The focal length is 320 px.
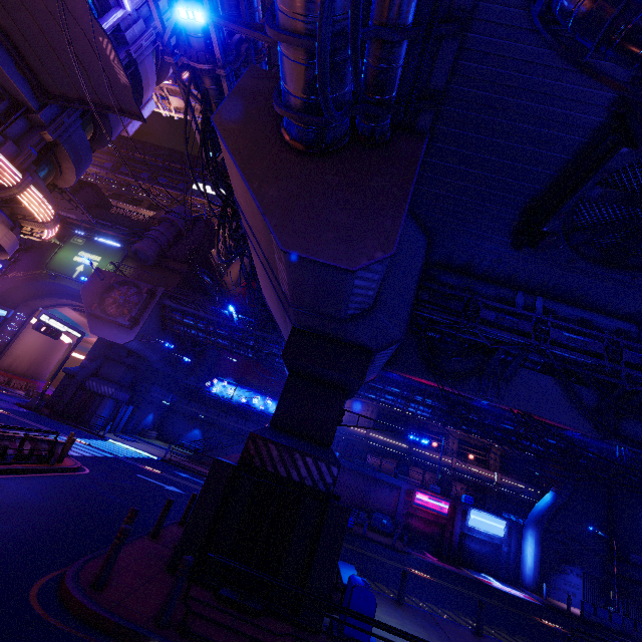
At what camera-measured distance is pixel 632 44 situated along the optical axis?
4902mm

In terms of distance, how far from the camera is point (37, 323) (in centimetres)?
2523

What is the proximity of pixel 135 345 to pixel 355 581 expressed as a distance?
2817 centimetres

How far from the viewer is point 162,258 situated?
3731 cm

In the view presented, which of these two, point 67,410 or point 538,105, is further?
point 67,410

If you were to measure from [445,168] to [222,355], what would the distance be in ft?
142

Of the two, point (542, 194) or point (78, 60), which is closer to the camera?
point (542, 194)

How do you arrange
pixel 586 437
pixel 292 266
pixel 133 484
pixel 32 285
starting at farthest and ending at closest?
pixel 32 285 → pixel 586 437 → pixel 133 484 → pixel 292 266

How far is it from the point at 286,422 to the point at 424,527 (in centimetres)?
2755

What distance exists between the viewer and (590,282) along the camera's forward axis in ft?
40.0

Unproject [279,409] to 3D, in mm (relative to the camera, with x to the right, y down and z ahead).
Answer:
(-1382, 2947, 10656)

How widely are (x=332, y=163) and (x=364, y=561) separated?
19.0 meters

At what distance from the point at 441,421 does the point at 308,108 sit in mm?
28291

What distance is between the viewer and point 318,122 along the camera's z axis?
7539 millimetres

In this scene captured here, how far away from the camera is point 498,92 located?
7.85 m

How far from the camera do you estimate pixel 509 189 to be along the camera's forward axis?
32.6 feet

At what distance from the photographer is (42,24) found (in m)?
10.1

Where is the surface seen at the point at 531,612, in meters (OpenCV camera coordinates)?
(12.64, 17.53, 19.31)

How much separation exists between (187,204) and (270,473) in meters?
62.6

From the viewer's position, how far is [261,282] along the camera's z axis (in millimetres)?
16078

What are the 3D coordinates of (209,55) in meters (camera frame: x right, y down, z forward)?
(-3.76, -8.93, 10.80)

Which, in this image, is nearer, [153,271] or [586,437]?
[586,437]

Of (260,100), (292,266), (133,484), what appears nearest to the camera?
(292,266)
